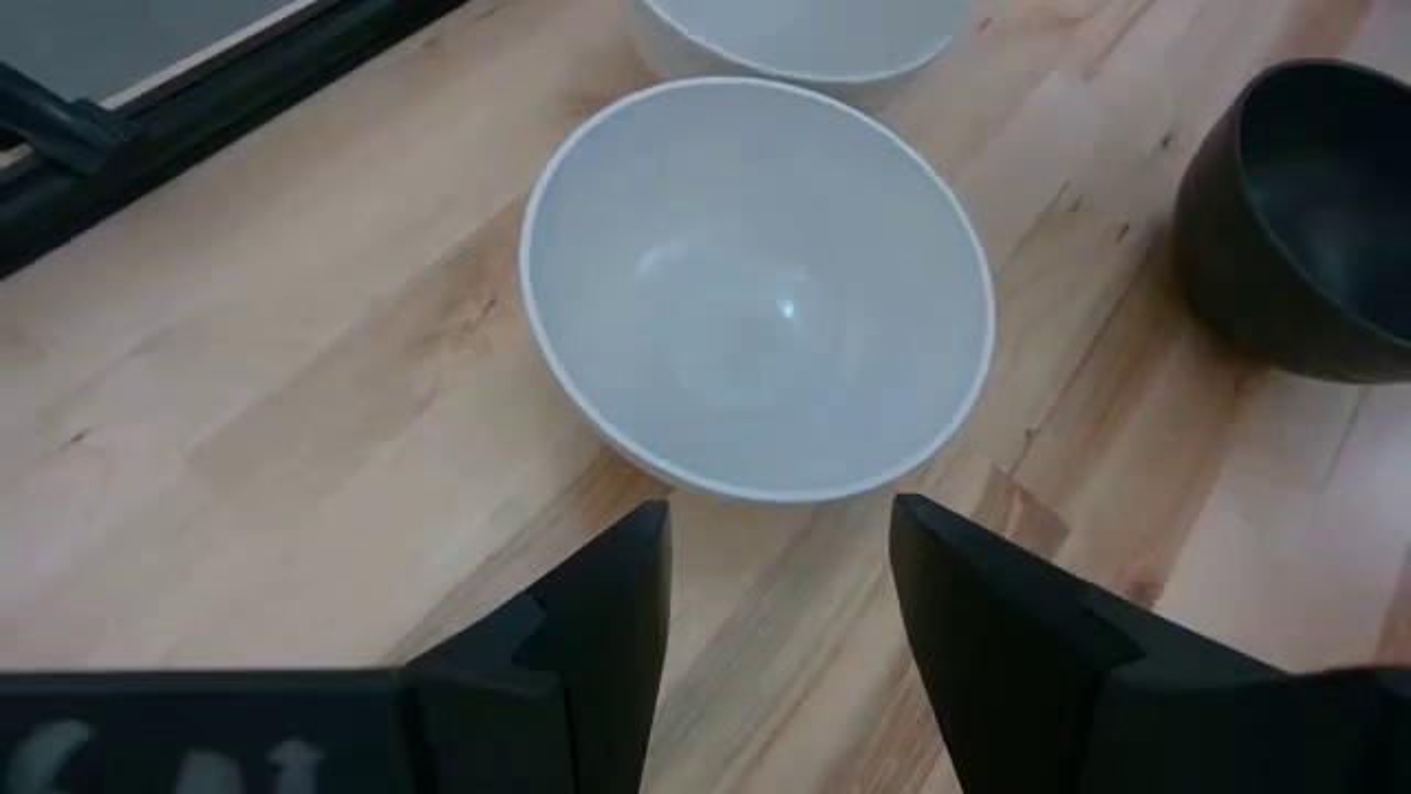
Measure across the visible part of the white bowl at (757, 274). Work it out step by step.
Actual size: about 14.8 cm
Edges: (523, 290), (991, 290)
Size in pixels = 991 - 523 = 468 px
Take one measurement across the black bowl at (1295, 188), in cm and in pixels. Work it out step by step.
Actual size: about 13.4 cm
Edges: (1293, 62), (1293, 369)
Size in pixels = 369 - 62 = 307 px
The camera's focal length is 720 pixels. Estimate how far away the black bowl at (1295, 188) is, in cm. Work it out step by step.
Depth = focal length * actual size / size in pixels = 720 * 13.4 / 307 = 31.4 cm
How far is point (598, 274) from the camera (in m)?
0.26
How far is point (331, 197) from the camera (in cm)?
28.2
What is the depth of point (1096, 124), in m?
0.38
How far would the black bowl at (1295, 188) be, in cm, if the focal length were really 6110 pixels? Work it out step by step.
Depth = focal length * actual size / size in pixels = 6110 * 13.4 / 307 = 266.7 cm
